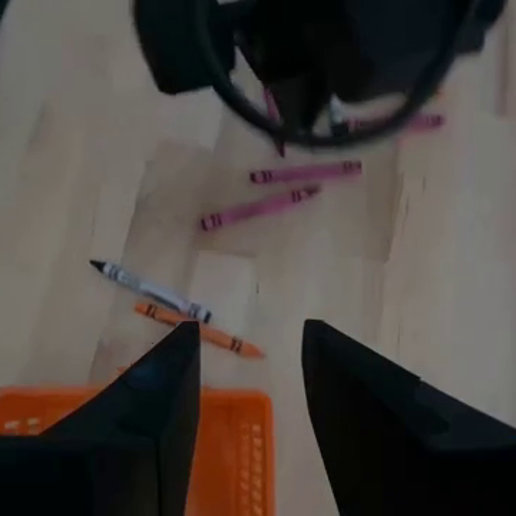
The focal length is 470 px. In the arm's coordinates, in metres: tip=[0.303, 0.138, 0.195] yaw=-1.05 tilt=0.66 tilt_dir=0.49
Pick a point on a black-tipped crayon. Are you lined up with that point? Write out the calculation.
Black-tipped crayon: at (149, 291)
Where the gripper would land if lowered vertically: (212, 380)
Gap right in the image ≈ -0.043 m
Gap up in the image ≈ 0.058 m
Image right, in the arm's axes = (cos(yaw), sin(yaw)) = (cos(-1.05), sin(-1.05)) = (0.498, -0.867)
Image up, in the arm's axes = (-sin(yaw), cos(yaw)) = (0.867, 0.498)
Move = gap right * image right + gap up * image up = -0.043 * (0.498, -0.867) + 0.058 * (0.867, 0.498) = (0.029, 0.066) m
New position = tip + move = (0.303, 0.138) + (0.029, 0.066) = (0.332, 0.204) m
Length of the move = sqrt(0.029^2 + 0.066^2) = 0.072 m
Lined up (within 0.02 m)? 0.072 >= 0.02, so no
